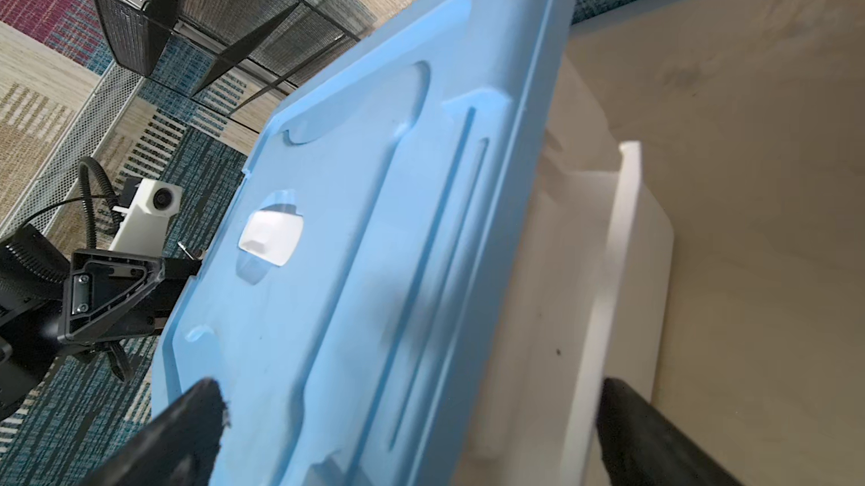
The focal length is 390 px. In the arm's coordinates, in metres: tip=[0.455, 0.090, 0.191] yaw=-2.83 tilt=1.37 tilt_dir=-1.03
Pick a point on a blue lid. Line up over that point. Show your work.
Blue lid: at (342, 342)
Spot straight below the gripper: (406, 407)
Error right in the picture ≈ -0.020 m
Error up in the picture ≈ 0.020 m
Picture right, in the arm's axes = (cos(yaw), sin(yaw)) = (cos(-2.83), sin(-2.83)) = (-0.952, -0.307)
Picture up, in the arm's axes = (-sin(yaw), cos(yaw)) = (0.307, -0.952)
Move = error right · picture right + error up · picture up = -0.020 · (-0.952, -0.307) + 0.020 · (0.307, -0.952) = (0.025, -0.013) m
Target = tip + move = (0.455, 0.090) + (0.025, -0.013) = (0.480, 0.077) m
Length of the move = √(0.025² + (-0.013)²) = 0.028 m
Lined up before the move (within 0.02 m)? 0.028 ≥ 0.02, so no
